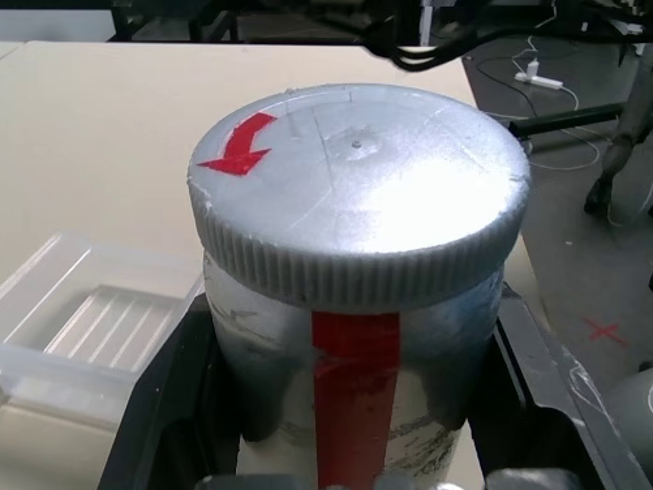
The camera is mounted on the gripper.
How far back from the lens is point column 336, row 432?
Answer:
0.086 meters
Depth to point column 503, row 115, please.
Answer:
2.298 meters
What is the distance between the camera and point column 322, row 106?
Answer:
0.095 meters
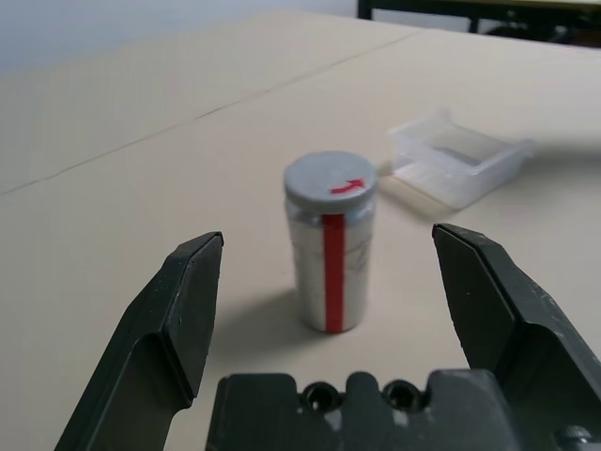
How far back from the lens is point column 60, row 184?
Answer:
0.403 meters
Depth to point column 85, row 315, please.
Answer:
0.266 meters
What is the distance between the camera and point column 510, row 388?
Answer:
0.082 meters
